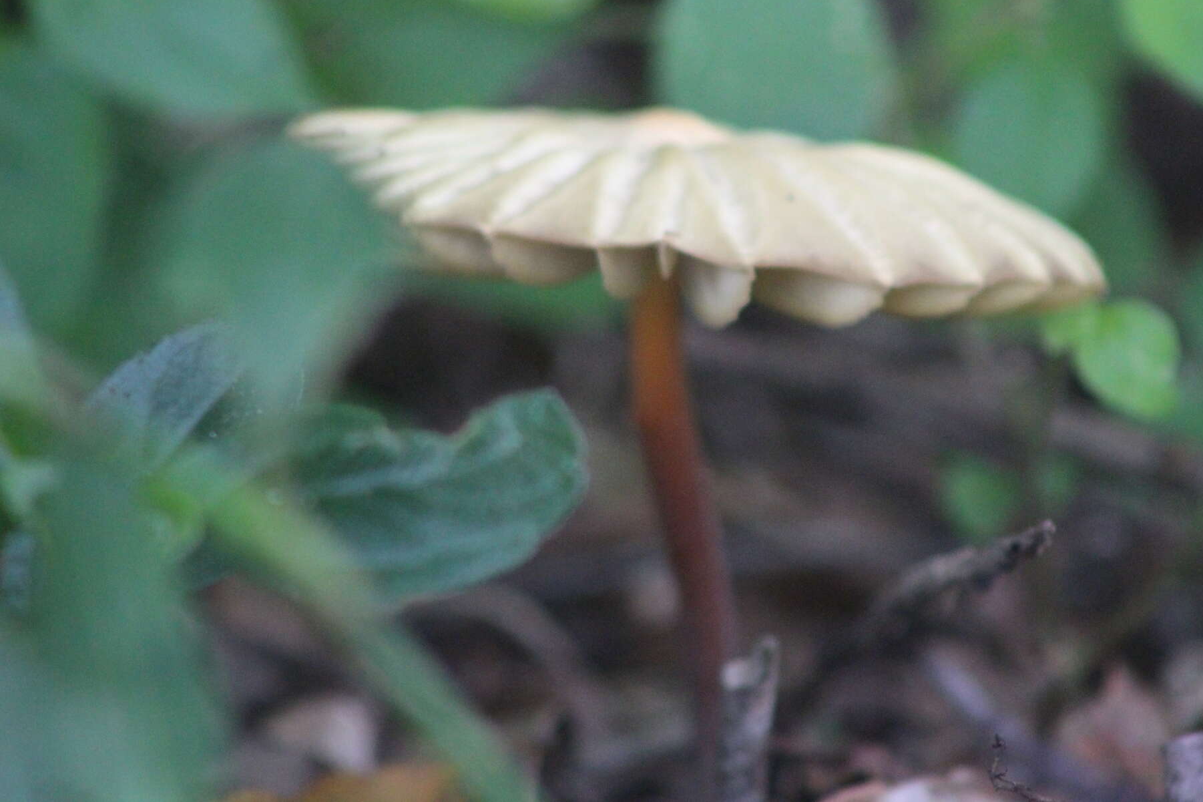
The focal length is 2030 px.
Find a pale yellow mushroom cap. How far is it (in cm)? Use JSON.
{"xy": [707, 213], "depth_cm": 15.0}
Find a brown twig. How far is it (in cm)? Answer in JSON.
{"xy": [950, 578], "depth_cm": 17.0}
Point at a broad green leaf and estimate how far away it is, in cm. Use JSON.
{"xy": [444, 489], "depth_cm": 14.6}
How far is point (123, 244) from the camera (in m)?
0.225
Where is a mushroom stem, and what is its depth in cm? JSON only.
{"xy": [685, 503], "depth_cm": 17.8}
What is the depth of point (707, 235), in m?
0.148
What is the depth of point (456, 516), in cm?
14.6
